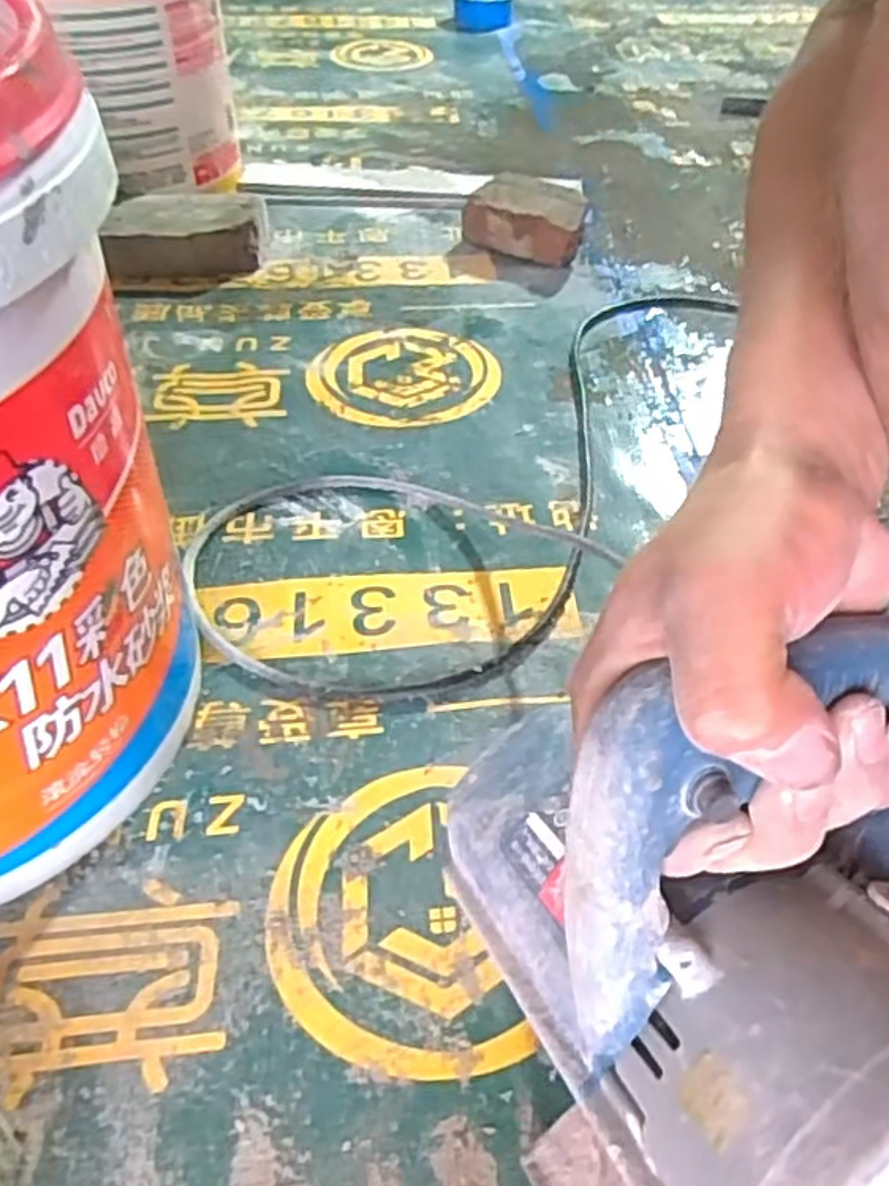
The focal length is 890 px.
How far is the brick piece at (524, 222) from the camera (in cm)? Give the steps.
Edges: (461, 221), (586, 221)
Physical size: about 13.6 cm
Size in the image = 586 - 461 = 125 px
Depth = focal length * physical size / size in the image = 890 * 13.6 / 125 = 96.8 cm
